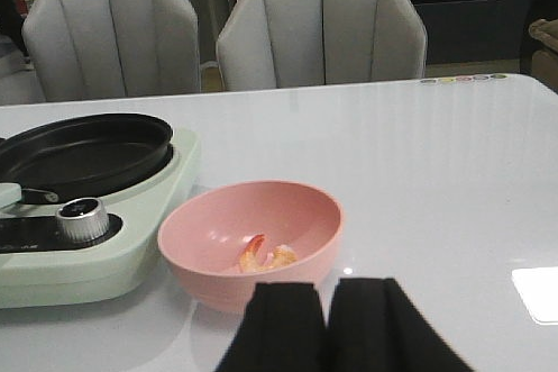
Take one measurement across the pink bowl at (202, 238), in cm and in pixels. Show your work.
True size ≈ 12.7 cm
Edges: (172, 270), (340, 210)
Size in the image = √((340 - 172)² + (270 - 210)²) = 178 px
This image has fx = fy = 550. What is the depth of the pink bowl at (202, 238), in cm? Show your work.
Distance from the camera = focal length · true size / size in the image = 550 · 12.7 / 178 = 39.2 cm
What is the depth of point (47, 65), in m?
1.594
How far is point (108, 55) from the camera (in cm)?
171.3
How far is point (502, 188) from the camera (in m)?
0.545
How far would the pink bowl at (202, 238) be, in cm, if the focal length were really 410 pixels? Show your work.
Distance from the camera = focal length · true size / size in the image = 410 · 12.7 / 178 = 29.3 cm
